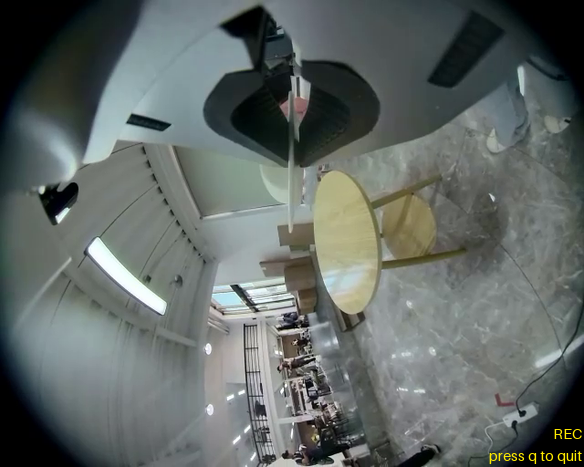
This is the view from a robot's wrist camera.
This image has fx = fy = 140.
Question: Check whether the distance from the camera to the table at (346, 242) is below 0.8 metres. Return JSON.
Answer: {"result": true}

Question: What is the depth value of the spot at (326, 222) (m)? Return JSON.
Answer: {"result_m": 0.63}

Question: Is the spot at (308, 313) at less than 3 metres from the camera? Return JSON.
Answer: {"result": false}

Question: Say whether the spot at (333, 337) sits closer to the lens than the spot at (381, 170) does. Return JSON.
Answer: {"result": false}

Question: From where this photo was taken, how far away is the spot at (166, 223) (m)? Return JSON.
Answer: {"result_m": 1.85}

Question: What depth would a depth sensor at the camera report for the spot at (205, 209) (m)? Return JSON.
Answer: {"result_m": 2.46}

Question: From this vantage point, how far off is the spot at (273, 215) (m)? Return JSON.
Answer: {"result_m": 2.66}

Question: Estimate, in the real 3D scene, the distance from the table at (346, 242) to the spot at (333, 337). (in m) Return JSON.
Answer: {"result_m": 2.53}

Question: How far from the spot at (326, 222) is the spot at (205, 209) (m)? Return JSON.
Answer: {"result_m": 2.68}

